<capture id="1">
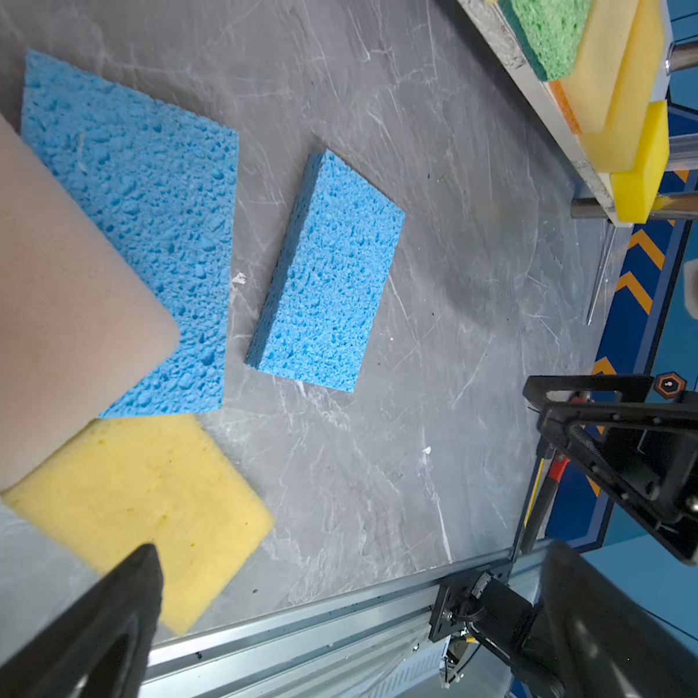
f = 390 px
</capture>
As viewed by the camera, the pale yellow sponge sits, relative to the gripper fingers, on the left.
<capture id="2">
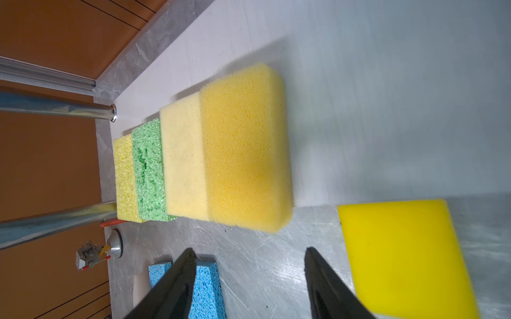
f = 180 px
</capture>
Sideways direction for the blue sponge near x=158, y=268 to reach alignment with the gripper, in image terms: right.
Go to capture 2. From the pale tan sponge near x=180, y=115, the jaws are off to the right as seen in the photo.
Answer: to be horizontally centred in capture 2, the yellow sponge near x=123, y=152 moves right.
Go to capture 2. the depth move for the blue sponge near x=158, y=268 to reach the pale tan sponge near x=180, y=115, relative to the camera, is closer
